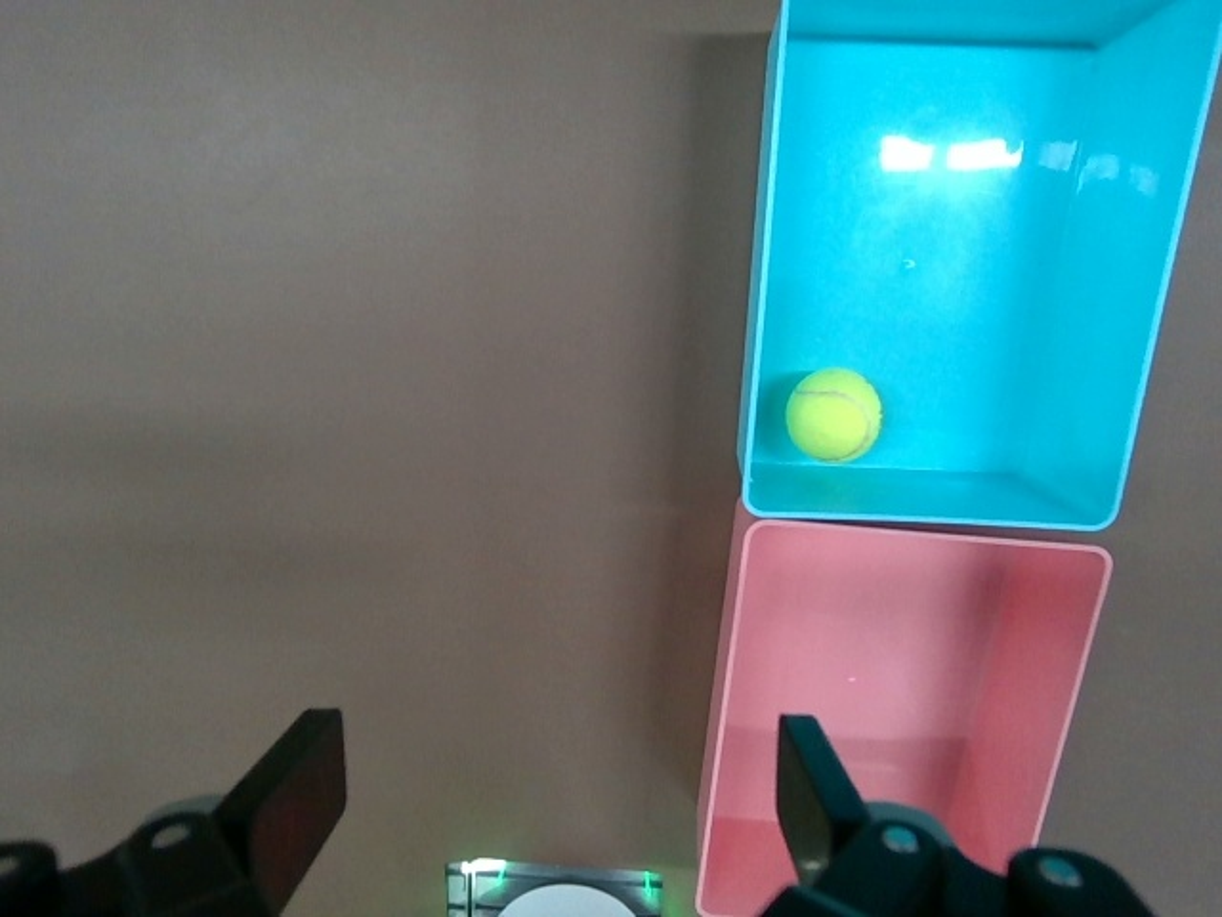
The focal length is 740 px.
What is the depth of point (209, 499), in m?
0.583
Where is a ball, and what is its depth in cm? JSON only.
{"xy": [833, 411], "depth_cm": 49.6}
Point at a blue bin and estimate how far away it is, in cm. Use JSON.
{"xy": [978, 163], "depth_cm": 51.0}
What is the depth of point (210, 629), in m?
0.612
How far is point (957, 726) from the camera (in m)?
0.618
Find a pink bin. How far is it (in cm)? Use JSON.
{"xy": [936, 650], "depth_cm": 60.1}
